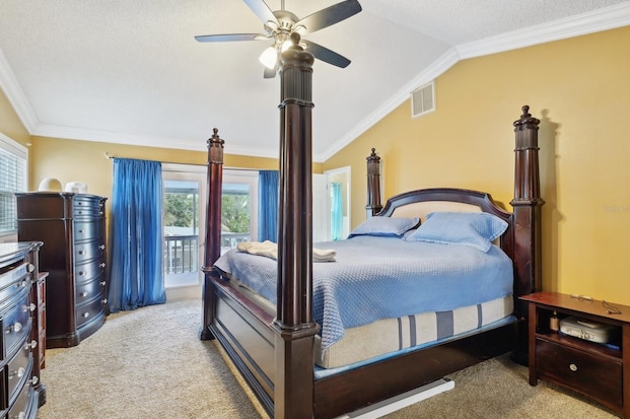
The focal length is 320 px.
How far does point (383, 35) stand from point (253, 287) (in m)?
2.51

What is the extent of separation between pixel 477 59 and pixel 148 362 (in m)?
4.17

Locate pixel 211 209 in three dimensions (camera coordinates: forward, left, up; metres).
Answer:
(3.13, 1.02, 0.00)

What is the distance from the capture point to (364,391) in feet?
5.56

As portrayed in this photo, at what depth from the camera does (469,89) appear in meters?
3.32

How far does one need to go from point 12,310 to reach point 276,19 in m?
2.07

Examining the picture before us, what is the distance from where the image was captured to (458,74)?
134 inches

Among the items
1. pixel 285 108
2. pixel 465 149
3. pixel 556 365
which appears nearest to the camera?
pixel 285 108

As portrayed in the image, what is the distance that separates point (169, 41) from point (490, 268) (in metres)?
3.25

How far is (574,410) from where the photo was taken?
1.98 meters

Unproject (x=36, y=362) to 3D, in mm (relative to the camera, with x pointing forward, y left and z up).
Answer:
(1968, 1730, -950)

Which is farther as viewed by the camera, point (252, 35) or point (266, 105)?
point (266, 105)

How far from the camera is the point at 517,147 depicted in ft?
8.77

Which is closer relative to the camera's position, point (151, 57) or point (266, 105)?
point (151, 57)

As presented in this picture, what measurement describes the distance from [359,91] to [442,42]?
1.05m

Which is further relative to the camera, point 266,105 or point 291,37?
point 266,105

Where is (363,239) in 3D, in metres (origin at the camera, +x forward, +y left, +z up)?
(3.50, -0.54, -0.34)

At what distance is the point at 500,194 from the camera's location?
121 inches

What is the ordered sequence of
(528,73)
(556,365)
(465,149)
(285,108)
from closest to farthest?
(285,108)
(556,365)
(528,73)
(465,149)

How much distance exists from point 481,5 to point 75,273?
14.1 ft

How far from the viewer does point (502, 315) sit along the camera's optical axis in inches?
96.5

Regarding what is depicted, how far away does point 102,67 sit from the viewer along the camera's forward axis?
9.74 ft

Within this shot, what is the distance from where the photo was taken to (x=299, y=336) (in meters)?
1.44
